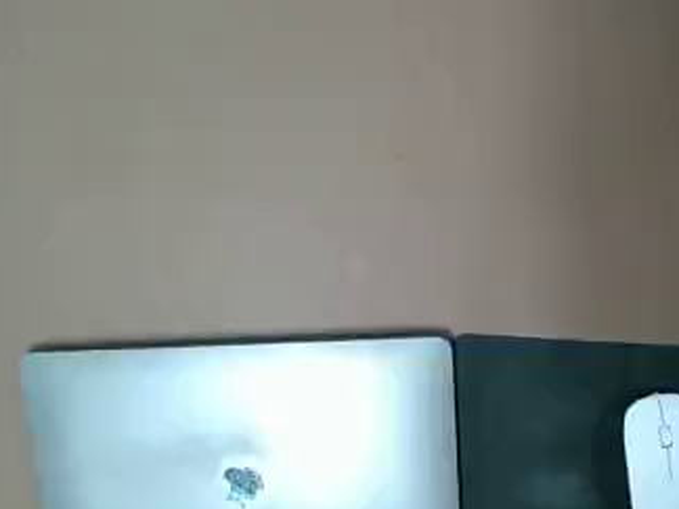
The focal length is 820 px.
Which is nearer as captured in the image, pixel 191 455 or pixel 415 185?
pixel 415 185

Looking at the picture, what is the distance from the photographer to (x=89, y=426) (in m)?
0.60

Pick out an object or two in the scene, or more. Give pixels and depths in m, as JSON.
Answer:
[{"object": "laptop", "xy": [244, 472], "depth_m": 0.591}]

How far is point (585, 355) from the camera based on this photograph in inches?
21.86

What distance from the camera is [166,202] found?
23.02 inches

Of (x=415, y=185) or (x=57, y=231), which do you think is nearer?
(x=415, y=185)

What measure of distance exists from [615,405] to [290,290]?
9.64 inches

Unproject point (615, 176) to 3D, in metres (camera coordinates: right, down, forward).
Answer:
(0.187, -0.053, 0.537)

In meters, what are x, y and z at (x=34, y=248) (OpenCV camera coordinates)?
(-0.209, -0.003, 0.603)

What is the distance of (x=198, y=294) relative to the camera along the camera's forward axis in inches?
23.26

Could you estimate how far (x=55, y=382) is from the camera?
1.980ft

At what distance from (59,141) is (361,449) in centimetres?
29.5

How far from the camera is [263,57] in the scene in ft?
1.84

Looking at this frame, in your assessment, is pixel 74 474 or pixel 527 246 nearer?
pixel 527 246

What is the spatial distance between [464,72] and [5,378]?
1.286 ft

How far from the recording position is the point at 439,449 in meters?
0.57

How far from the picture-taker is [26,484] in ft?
2.07

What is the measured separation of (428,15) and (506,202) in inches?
5.22
